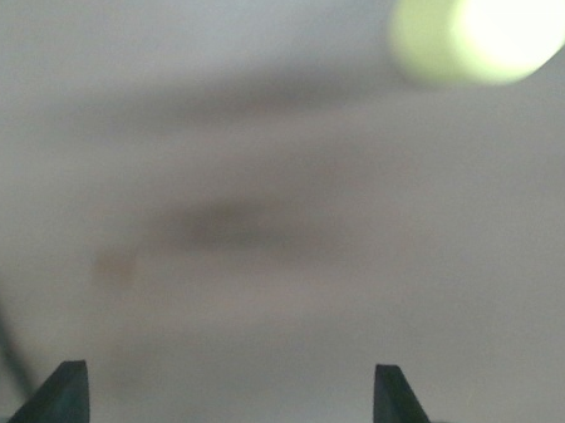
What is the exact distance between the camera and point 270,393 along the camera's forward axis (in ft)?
1.303

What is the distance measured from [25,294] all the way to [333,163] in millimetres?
247

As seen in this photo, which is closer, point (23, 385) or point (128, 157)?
point (128, 157)

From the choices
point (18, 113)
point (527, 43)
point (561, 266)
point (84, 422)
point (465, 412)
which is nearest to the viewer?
point (84, 422)

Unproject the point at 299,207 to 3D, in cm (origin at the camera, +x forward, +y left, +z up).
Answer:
(34.3, -1.2, 0.3)

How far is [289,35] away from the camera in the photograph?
0.303m

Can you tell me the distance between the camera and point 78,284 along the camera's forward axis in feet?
1.170

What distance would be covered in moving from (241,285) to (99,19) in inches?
8.07

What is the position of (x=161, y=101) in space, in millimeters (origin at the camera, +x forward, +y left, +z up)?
(313, 79, 72)

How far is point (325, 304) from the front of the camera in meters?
0.371

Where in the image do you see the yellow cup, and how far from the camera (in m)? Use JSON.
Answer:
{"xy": [487, 14], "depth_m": 0.225}

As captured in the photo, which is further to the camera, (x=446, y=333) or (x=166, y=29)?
(x=446, y=333)

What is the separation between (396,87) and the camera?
0.317m

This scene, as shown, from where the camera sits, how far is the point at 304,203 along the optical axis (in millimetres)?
342

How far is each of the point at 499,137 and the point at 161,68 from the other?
0.229 metres

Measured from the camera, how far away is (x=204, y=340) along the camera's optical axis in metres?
0.378

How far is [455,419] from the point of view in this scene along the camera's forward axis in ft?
1.356

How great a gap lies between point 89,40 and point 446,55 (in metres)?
0.215
